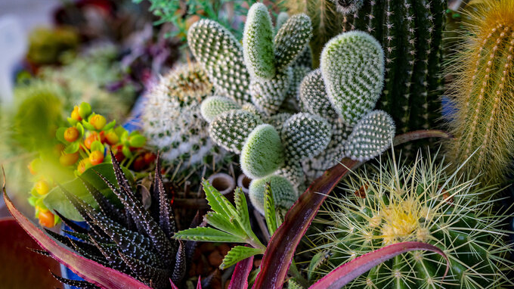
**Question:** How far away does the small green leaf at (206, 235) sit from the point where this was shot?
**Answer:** 30.5 centimeters

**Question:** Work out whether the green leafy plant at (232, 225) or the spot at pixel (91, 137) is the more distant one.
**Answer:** The spot at pixel (91, 137)

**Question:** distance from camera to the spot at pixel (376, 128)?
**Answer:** 35.3 centimeters

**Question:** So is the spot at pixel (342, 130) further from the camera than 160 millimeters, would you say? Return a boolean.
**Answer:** True

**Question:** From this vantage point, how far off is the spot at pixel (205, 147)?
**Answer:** 42.3 centimeters

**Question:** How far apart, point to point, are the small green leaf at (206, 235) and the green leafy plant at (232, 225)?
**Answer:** 1.6 centimeters

